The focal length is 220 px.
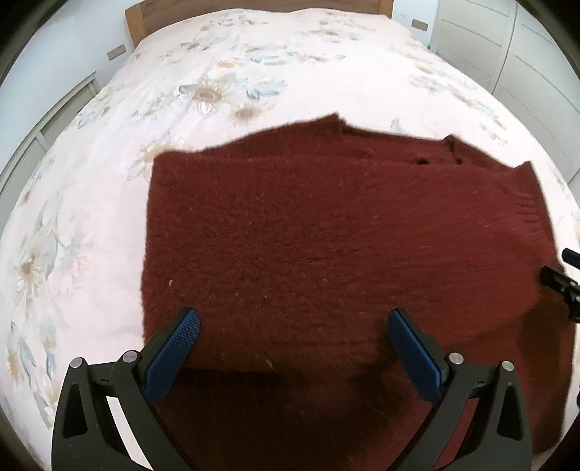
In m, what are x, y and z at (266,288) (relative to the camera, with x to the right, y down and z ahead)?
(-0.015, 0.027, 0.131)

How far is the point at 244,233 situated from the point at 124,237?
0.130 meters

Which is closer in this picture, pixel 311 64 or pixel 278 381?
pixel 278 381

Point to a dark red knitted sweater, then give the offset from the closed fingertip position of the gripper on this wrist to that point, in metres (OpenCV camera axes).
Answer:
(326, 236), offset (0.023, -0.039, 0.017)

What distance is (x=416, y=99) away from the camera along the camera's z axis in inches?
11.42

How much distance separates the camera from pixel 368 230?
14.9 cm

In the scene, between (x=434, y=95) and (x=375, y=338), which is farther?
(x=434, y=95)

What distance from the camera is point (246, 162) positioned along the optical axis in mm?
171

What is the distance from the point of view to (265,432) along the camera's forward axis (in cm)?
9.3

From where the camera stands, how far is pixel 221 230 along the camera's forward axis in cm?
14.5

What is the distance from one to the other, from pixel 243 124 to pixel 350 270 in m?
0.208

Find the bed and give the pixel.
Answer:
(90, 217)

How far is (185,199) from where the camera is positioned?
152 millimetres

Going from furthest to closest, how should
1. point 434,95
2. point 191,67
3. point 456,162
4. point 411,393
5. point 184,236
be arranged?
point 191,67, point 434,95, point 456,162, point 184,236, point 411,393

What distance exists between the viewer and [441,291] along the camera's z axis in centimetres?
13.0

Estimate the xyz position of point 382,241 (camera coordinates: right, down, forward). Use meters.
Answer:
(0.063, 0.000, 0.146)

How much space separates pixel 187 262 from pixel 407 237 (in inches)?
6.08

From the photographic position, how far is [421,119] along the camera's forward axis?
0.831ft

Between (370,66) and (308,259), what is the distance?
0.503m
